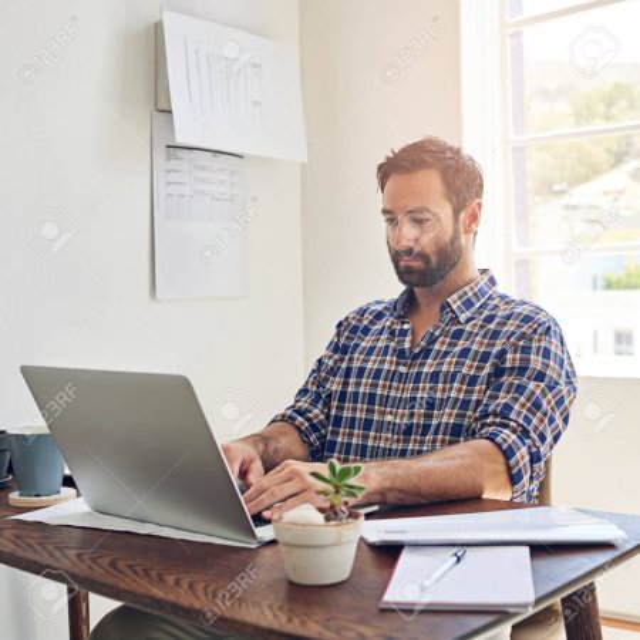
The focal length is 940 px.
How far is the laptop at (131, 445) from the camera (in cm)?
120.3
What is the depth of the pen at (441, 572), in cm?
99.9
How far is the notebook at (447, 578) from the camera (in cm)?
96.3
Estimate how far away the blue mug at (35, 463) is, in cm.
150.0
